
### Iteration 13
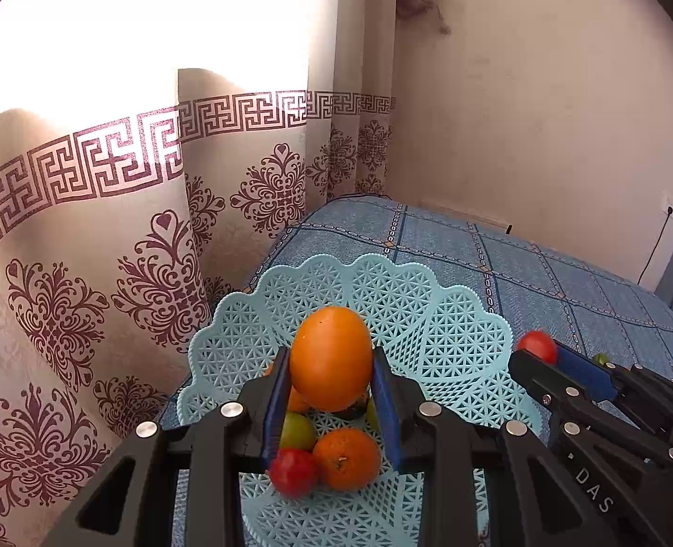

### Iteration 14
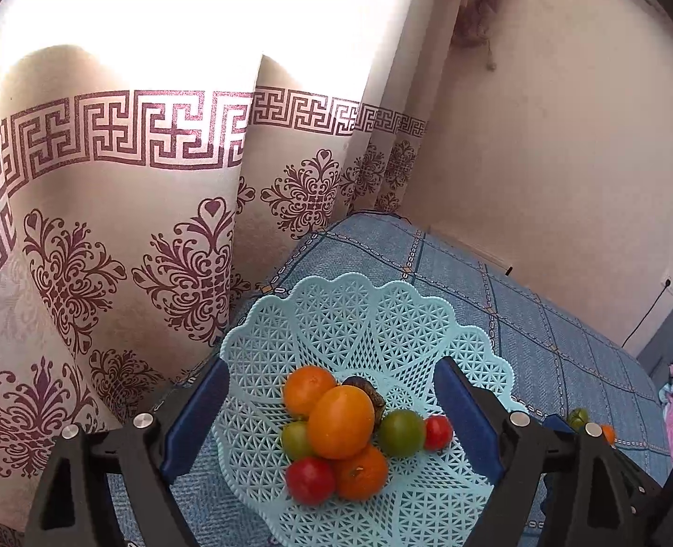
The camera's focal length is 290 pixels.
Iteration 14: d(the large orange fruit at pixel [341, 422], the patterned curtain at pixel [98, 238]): 22 centimeters

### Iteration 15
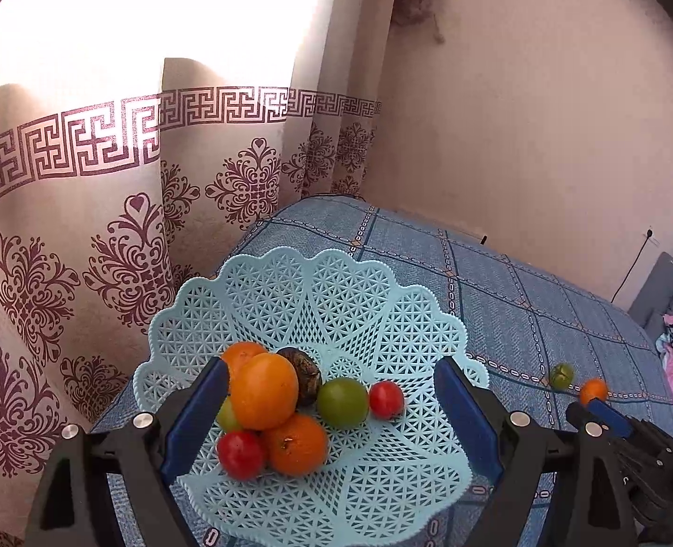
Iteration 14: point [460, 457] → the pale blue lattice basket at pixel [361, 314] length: 14 centimeters
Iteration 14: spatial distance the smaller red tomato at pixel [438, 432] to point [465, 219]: 111 centimeters

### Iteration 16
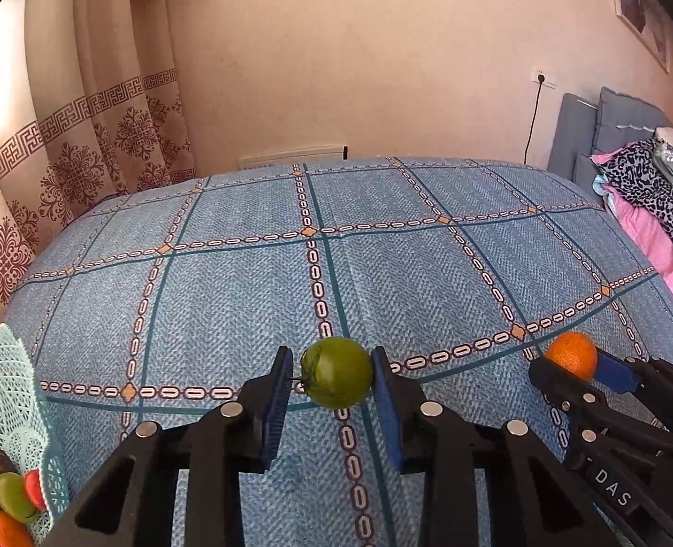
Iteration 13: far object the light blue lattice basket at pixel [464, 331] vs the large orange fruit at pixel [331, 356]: the light blue lattice basket

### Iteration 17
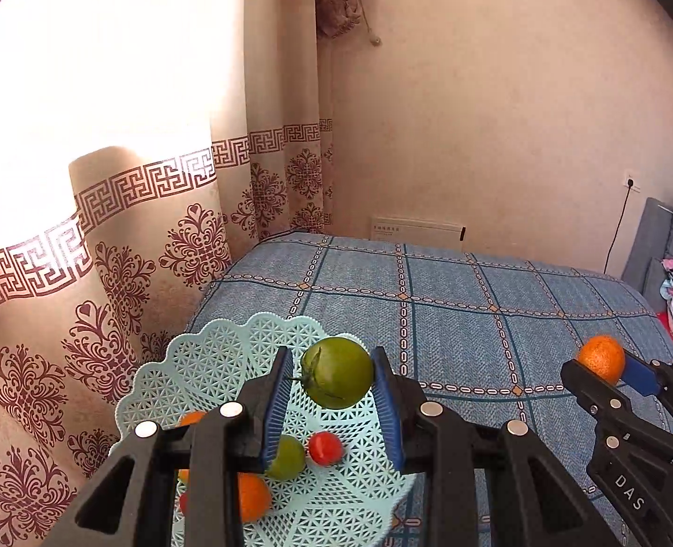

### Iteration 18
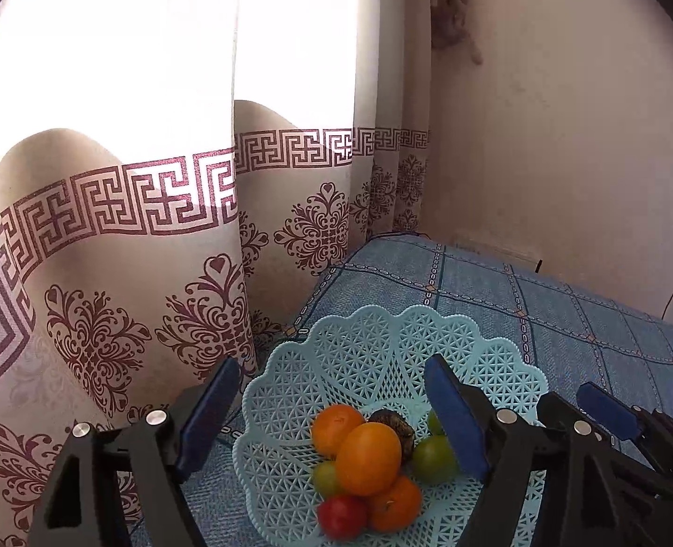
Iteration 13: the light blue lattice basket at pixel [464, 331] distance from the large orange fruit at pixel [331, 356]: 14 centimeters
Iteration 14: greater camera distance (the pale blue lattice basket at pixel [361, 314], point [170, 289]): the pale blue lattice basket at pixel [361, 314]
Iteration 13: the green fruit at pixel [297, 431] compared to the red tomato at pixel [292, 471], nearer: the red tomato
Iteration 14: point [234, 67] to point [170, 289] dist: 16 centimeters
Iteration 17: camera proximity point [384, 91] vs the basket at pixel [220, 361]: the basket at pixel [220, 361]
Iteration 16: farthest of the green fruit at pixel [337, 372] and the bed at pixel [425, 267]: the bed
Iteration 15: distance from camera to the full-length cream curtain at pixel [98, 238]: 16 centimeters
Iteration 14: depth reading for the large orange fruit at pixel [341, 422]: 13 centimeters
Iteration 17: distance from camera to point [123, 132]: 25 centimeters
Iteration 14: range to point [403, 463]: 17 centimeters
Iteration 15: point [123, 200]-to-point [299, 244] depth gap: 18 centimeters
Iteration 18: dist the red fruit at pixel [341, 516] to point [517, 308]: 32 centimeters
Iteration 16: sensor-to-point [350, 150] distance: 106 centimeters
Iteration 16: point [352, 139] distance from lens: 103 centimeters
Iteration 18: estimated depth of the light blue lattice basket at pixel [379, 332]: 23 centimeters
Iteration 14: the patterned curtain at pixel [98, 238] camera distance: 17 centimeters
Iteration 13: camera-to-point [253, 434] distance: 7 centimeters
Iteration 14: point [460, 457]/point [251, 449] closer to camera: point [251, 449]
